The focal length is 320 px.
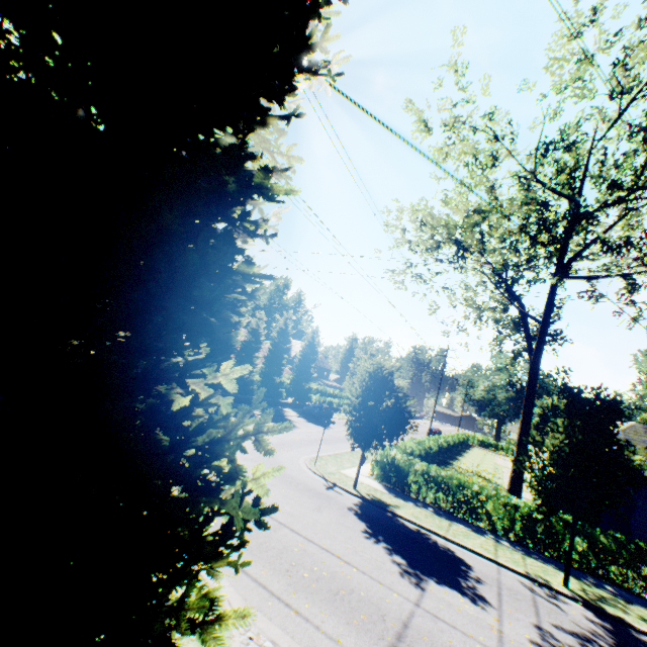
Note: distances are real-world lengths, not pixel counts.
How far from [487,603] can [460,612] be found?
4.50ft

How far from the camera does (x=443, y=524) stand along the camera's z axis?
13.6 meters

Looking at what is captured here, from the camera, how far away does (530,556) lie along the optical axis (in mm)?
12812

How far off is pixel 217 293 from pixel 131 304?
82 cm

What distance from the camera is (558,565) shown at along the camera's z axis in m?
12.7

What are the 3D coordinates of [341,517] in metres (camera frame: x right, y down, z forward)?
(0.64, 6.96, 11.63)

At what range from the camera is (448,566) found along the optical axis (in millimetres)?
10219

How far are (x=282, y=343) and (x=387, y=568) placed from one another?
28760 millimetres

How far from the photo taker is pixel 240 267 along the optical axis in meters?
3.06

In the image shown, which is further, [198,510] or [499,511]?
[499,511]

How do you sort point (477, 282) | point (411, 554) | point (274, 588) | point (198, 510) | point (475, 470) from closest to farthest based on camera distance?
point (198, 510)
point (274, 588)
point (411, 554)
point (477, 282)
point (475, 470)

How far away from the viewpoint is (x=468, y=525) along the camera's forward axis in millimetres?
14453

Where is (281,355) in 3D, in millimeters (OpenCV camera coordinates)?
(-4677, 3550, 36062)

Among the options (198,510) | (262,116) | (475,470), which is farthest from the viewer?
(475,470)

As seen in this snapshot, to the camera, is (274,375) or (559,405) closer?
(559,405)

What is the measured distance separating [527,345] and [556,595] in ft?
38.9

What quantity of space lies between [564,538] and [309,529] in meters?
11.6

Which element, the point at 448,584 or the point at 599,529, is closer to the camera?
the point at 448,584

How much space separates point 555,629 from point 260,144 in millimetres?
13146

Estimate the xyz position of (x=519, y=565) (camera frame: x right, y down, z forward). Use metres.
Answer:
(7.02, 8.68, 11.60)

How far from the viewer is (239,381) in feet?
106

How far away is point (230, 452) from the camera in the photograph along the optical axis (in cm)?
219

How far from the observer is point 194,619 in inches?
92.5
